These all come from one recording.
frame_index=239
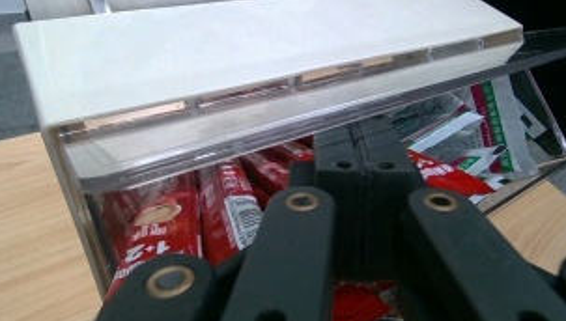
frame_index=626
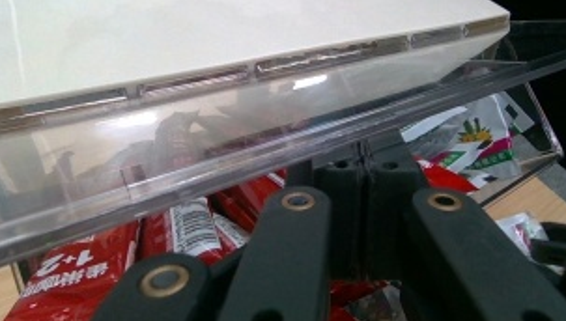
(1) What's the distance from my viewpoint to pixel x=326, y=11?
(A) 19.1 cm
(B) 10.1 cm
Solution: (A) 19.1 cm
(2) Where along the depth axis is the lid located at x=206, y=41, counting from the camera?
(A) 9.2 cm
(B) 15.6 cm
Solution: (B) 15.6 cm
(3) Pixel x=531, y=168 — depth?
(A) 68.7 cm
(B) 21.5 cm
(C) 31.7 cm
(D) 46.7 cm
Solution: (B) 21.5 cm
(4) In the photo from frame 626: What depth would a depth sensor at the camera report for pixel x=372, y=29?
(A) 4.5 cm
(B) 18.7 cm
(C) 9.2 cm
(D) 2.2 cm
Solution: (B) 18.7 cm
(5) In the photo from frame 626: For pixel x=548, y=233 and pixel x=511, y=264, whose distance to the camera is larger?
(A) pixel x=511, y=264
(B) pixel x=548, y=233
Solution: (B) pixel x=548, y=233
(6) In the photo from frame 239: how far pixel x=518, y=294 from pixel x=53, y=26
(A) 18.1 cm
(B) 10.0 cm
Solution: (A) 18.1 cm
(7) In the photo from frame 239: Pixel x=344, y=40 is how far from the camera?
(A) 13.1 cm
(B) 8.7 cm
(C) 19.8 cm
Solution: (C) 19.8 cm
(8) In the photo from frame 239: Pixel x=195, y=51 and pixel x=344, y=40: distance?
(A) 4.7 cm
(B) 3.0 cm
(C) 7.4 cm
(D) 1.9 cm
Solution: (C) 7.4 cm
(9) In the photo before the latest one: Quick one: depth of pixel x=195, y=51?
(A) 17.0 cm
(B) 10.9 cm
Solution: (A) 17.0 cm
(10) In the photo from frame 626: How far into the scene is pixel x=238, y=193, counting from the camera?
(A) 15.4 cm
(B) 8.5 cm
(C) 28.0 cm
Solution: (A) 15.4 cm
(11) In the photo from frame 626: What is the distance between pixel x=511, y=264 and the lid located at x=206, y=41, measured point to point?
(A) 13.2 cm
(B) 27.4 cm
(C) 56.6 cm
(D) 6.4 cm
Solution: (A) 13.2 cm
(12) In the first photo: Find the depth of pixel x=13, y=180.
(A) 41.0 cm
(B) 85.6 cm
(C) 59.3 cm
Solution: (A) 41.0 cm
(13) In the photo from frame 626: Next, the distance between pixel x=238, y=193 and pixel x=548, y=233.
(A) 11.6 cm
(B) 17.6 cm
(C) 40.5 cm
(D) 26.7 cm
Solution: (C) 40.5 cm
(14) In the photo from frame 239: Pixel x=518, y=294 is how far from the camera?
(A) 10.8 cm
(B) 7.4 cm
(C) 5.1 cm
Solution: (C) 5.1 cm
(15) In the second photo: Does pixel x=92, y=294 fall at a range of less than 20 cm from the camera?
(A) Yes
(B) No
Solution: (A) Yes
